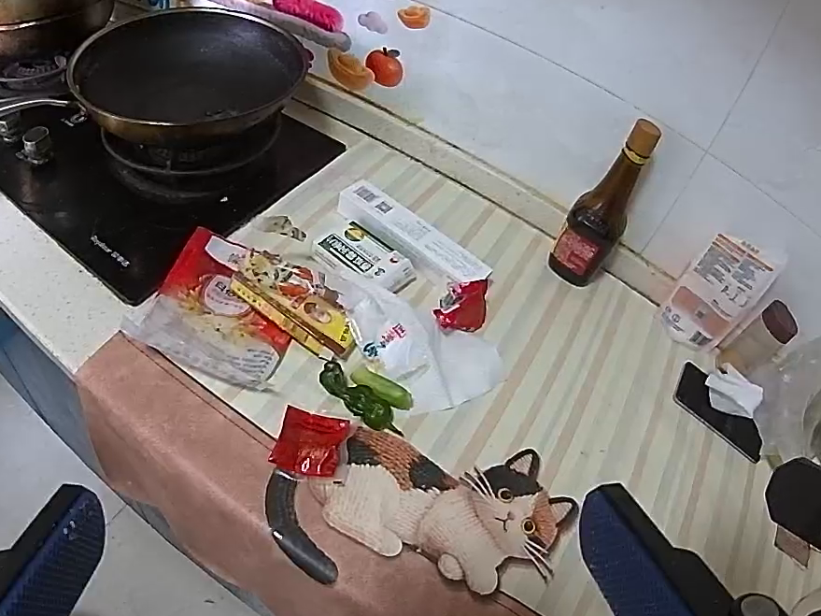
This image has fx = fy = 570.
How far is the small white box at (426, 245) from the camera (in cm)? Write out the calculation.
Physical size ≈ 20.1 cm
Edge pixels: (344, 189), (477, 280)
Size in the image = sqrt((477 - 344)^2 + (280 - 189)^2) = 161 px
Distance from the camera = focal length * physical size / size in the image = 570 * 20.1 / 161 = 71.2 cm
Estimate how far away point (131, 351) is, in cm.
55.7
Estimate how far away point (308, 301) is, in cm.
57.3
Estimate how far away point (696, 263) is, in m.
0.61
